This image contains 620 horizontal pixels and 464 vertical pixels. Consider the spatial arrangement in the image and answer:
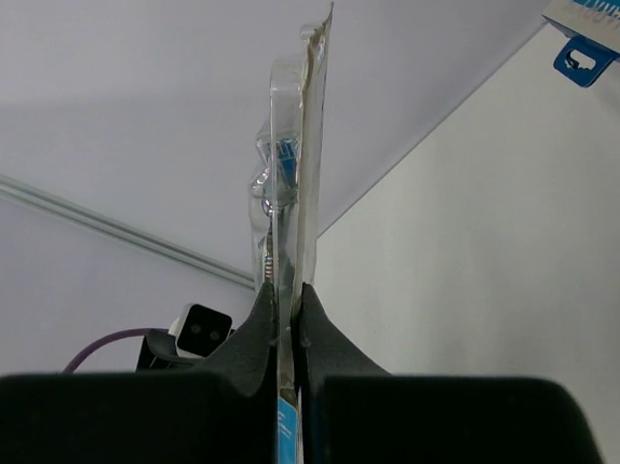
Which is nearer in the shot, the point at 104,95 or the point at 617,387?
the point at 617,387

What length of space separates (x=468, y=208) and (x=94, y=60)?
0.575m

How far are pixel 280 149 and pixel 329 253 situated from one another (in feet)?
2.109

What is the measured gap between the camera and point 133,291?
2.994 feet

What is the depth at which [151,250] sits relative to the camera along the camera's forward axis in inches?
38.43

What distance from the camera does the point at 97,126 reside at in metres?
0.728

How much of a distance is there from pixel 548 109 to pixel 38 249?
3.026ft

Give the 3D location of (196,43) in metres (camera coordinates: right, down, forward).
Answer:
(-0.160, -0.265, 0.588)

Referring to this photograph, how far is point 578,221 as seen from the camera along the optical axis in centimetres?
35.0

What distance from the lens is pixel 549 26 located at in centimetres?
48.4

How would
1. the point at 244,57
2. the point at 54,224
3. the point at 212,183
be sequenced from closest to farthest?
the point at 244,57 → the point at 212,183 → the point at 54,224

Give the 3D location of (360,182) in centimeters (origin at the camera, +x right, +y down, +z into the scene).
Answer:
(8.9, -8.8, 76.0)

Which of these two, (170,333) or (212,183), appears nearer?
(170,333)

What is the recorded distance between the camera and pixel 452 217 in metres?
0.500

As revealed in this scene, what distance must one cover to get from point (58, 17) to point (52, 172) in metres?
0.359

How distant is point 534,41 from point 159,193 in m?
0.683

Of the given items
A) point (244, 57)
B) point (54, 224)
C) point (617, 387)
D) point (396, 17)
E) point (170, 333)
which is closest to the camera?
point (617, 387)

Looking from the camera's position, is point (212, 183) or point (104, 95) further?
point (212, 183)

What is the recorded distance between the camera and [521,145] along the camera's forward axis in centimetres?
44.7

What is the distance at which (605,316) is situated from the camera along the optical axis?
301 mm

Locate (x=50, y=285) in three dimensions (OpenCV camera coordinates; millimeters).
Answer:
(-525, 108, 830)

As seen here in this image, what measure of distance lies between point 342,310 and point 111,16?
532 mm

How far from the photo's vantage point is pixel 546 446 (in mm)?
31
